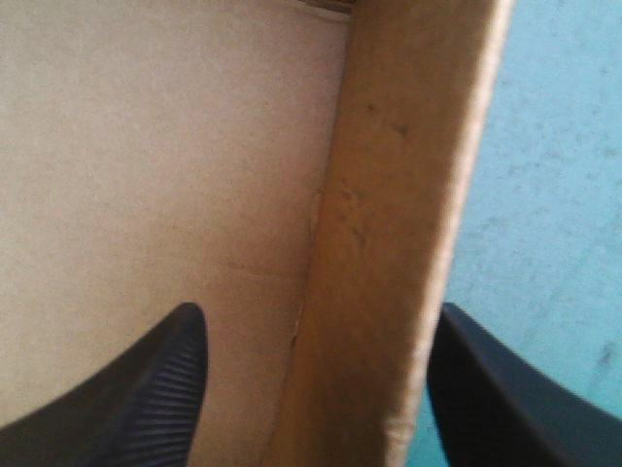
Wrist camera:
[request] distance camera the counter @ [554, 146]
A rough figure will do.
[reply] ~176 millimetres
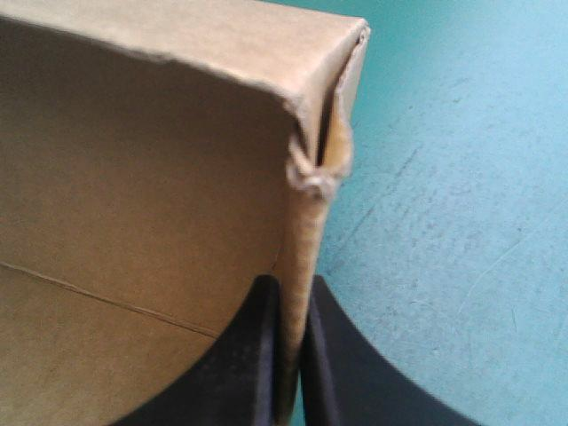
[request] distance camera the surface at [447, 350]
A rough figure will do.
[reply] ~236 millimetres
